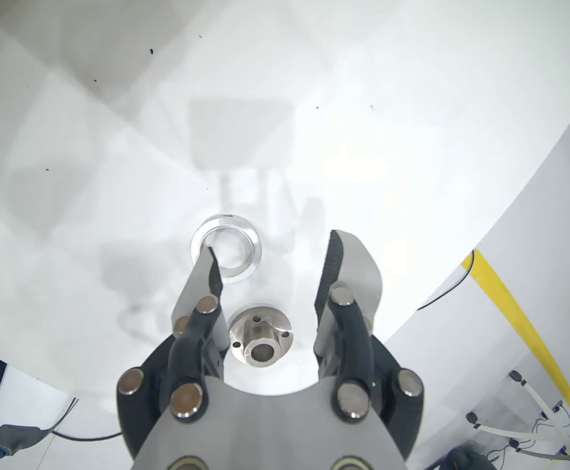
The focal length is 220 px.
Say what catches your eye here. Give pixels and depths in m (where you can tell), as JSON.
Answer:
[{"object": "tabletop", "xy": [106, 108], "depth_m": 0.130}, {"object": "ring", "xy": [225, 247]}, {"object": "metal hub", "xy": [259, 337], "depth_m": 0.169}]

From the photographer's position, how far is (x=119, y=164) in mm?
140

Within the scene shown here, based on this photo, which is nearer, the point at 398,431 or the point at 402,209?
the point at 398,431

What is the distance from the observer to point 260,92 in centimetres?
14.3

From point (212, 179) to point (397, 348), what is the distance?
112.2cm

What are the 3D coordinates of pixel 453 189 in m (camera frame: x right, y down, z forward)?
(0.138, -0.037, 0.183)

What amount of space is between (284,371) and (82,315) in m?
0.171

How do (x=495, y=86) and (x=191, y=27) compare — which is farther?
(x=495, y=86)

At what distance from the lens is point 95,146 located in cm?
13.5

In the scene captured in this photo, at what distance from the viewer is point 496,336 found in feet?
3.787

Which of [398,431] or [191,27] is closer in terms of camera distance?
[398,431]

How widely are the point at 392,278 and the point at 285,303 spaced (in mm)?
97

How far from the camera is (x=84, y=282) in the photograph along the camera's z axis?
0.155m

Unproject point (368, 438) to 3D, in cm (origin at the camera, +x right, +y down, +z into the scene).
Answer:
(1.9, 4.8, 5.1)

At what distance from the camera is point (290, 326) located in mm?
185

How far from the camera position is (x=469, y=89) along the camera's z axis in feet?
0.535

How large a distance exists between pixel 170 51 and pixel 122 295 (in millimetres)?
168

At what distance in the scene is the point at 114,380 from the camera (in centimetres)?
17.9
